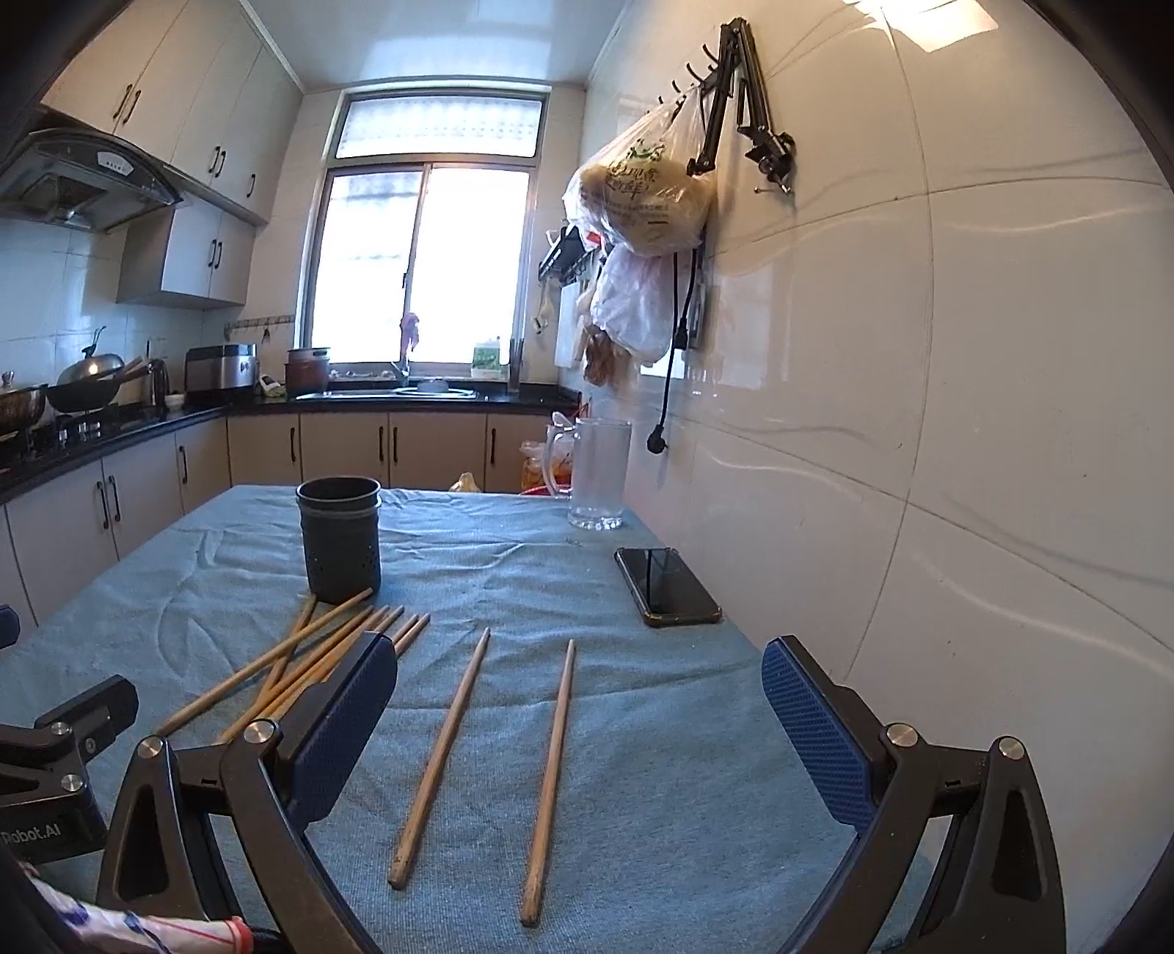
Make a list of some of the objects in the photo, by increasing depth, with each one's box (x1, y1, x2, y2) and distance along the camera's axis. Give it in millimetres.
1. wooden chopstick: [388, 628, 490, 890], 150 mm
2. wooden chopstick: [520, 640, 576, 928], 150 mm
3. wooden chopstick: [259, 606, 404, 721], 273 mm
4. dark gray cup: [296, 476, 381, 605], 344 mm
5. black smartphone: [615, 548, 722, 627], 453 mm
6. white plastic bag: [564, 88, 715, 257], 610 mm
7. clear glass mug: [542, 418, 632, 530], 621 mm
8. white plastic bag: [591, 246, 675, 365], 833 mm
9. silver toaster: [184, 343, 259, 398], 1308 mm
10. brown pot: [285, 360, 329, 397], 1722 mm

